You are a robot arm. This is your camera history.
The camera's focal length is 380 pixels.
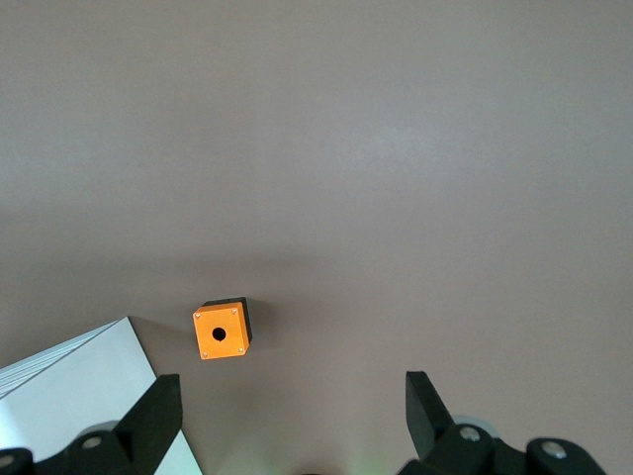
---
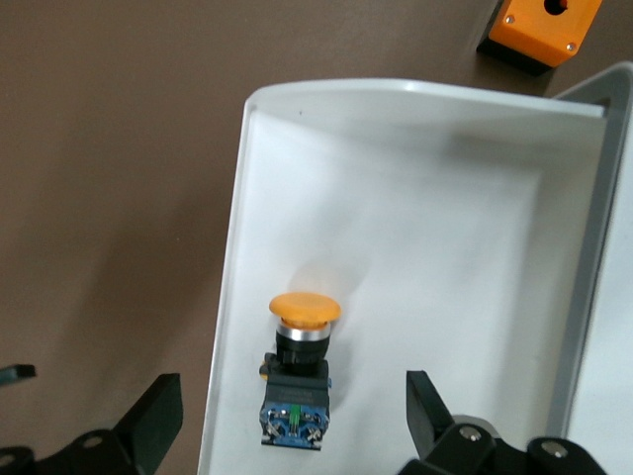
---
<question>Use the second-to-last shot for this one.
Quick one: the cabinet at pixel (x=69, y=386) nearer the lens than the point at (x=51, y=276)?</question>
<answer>Yes</answer>
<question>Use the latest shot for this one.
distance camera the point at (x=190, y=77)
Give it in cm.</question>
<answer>42.3 cm</answer>
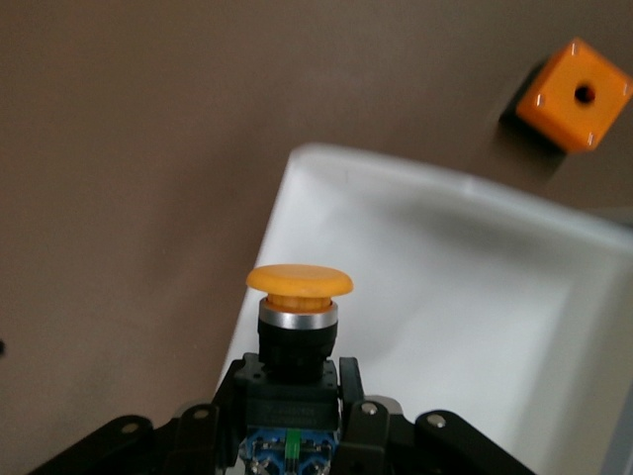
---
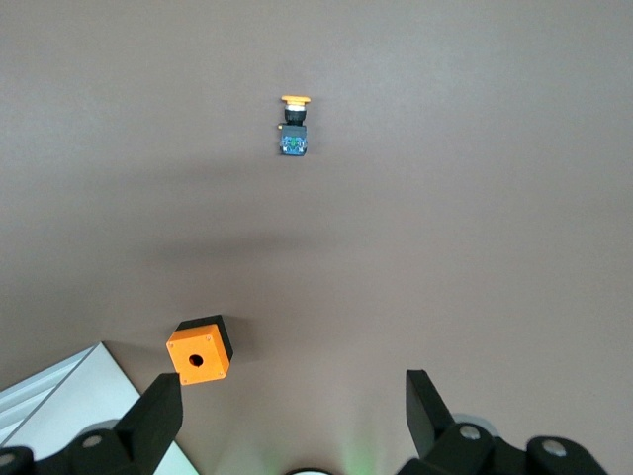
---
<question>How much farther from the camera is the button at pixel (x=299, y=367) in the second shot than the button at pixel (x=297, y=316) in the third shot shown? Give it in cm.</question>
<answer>6.7 cm</answer>
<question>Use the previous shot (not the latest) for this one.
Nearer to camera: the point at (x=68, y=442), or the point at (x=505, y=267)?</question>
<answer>The point at (x=505, y=267)</answer>
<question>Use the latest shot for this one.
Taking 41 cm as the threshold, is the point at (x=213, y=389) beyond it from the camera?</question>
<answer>Yes</answer>
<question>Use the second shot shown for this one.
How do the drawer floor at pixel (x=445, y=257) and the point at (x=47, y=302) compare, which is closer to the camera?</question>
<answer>The drawer floor at pixel (x=445, y=257)</answer>
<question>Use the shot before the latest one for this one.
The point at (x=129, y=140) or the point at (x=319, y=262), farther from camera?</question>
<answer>The point at (x=129, y=140)</answer>
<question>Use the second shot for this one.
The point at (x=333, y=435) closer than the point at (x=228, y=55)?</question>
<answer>Yes</answer>
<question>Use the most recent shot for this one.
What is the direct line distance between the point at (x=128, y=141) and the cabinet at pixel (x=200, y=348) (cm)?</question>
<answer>31.8 cm</answer>
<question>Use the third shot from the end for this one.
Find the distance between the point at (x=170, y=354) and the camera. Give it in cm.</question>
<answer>44.8 cm</answer>
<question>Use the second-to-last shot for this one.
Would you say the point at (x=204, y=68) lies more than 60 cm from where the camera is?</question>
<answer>No</answer>
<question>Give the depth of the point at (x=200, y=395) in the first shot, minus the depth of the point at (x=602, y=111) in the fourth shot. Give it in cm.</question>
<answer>14.5 cm</answer>
